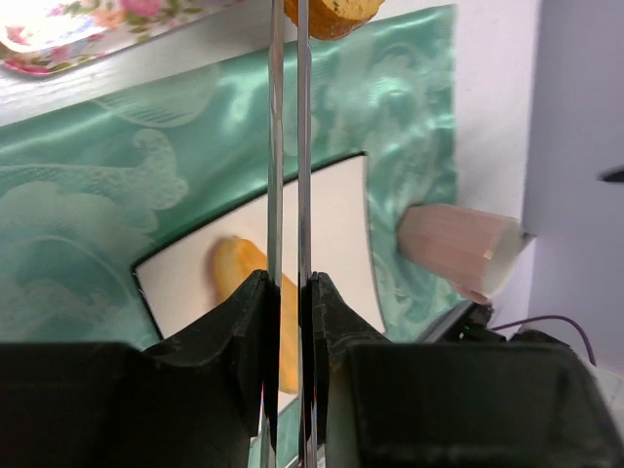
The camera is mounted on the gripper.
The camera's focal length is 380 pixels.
Q: I want to know how far point [72, 102] is from the camera. Answer in a sentence.
A: The camera's distance to point [72, 102] comes out to 8.0 inches.
Q: How far away does point [372, 135] sit from the point where this was shot? Answer in a sentence.
A: Relative to the camera, point [372, 135] sits at a depth of 14.2 inches.
Q: Tell me whether point [65, 296] is closer to the camera than point [228, 195]. True or false?
A: true
Q: Point [385, 298] or point [493, 348], which one's closer? Answer in a sentence.
A: Between point [493, 348] and point [385, 298], the lens is nearest to point [493, 348].
Q: Distance of point [497, 259] from the lens? Answer in a sentence.
A: In this image, the depth of point [497, 259] is roughly 15.4 inches.
Q: How far is point [65, 296] away from point [228, 195]? Answer in a sentence.
A: From point [65, 296] to point [228, 195] it is 4.7 inches.
